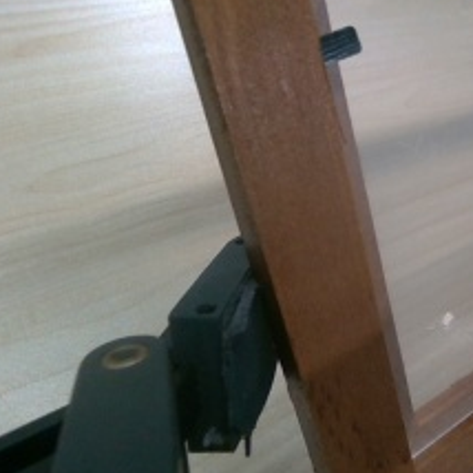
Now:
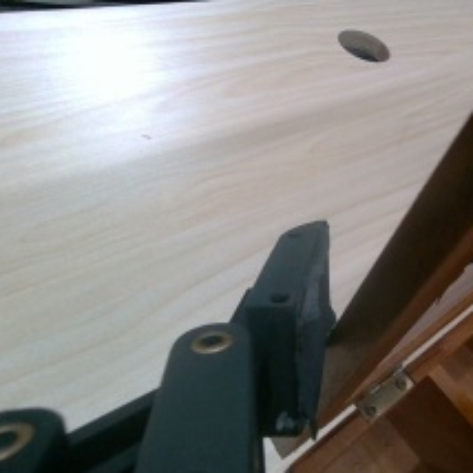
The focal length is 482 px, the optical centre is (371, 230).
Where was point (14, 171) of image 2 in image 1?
[28, 91]
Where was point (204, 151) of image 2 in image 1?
hidden
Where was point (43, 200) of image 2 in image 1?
[62, 135]
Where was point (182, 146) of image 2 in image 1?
hidden
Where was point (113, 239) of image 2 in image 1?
[149, 200]
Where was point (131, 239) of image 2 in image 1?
[172, 202]
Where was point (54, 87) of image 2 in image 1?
out of view
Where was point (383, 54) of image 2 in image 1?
out of view
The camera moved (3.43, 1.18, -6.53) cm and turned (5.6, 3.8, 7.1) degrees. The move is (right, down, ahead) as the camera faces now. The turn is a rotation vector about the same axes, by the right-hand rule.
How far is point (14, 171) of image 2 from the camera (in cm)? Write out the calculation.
In image 1: (28, 91)
Lens distortion: small
Without the rotation = (28, 91) rotated by (-5.6, -3.8, -7.1) degrees = (-28, 181)
Parallax in x = -28 − 14 = -42 px
Pixels from centre = -28 − 371 = -399 px
Depth = (focal length × move right − pixels from centre × move ahead) / parallax = (482 × 3.43 − (-399) × (-6.53)) / (-42) = (1653.26 − 2605.47) / (-42) = -952.21 / (-42) = 22.7 cm
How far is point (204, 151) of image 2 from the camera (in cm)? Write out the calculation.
In image 1: hidden, so can't triangulate
Depth by eye ≈ 28.8 cm
